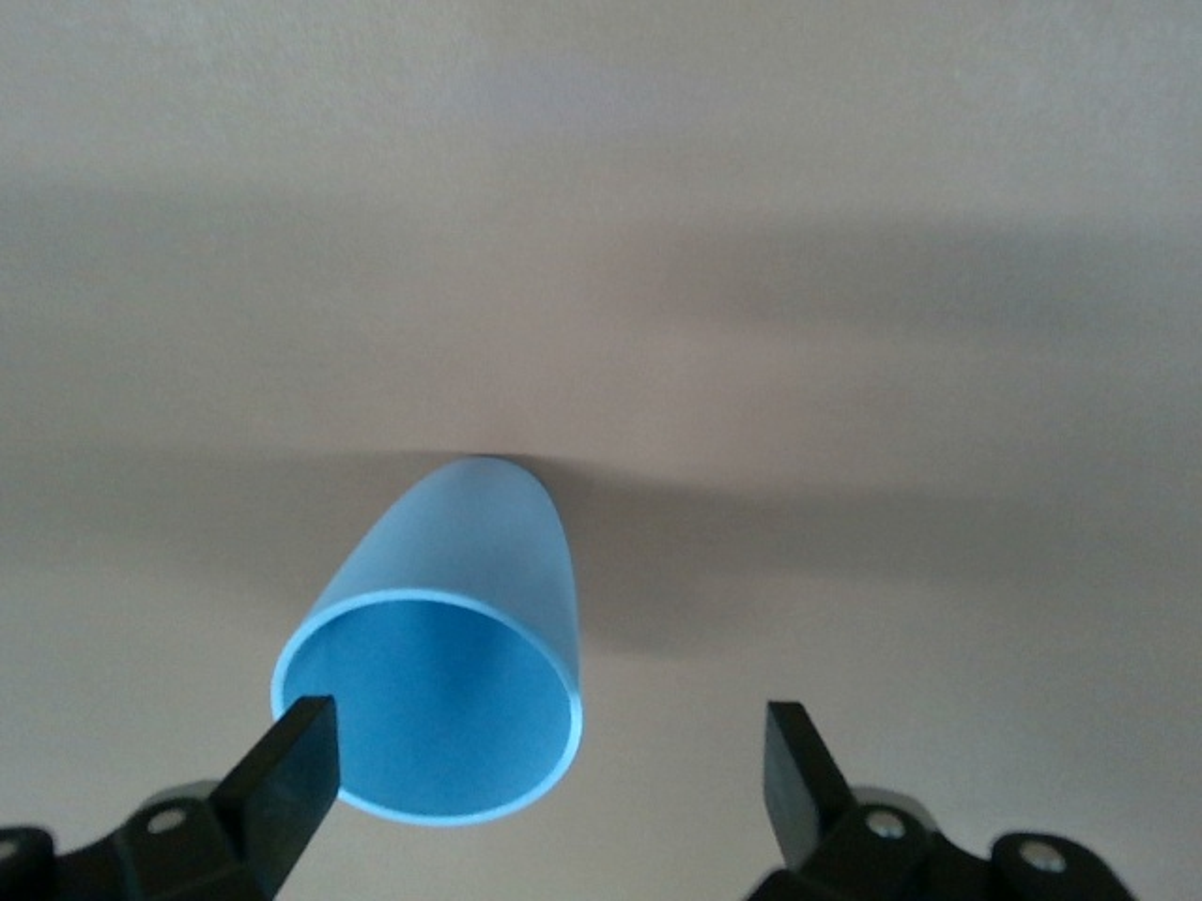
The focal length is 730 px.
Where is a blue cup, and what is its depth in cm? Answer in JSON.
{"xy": [440, 639], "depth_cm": 25.7}
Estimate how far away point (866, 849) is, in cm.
9.9
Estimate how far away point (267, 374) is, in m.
0.259
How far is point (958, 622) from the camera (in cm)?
29.1
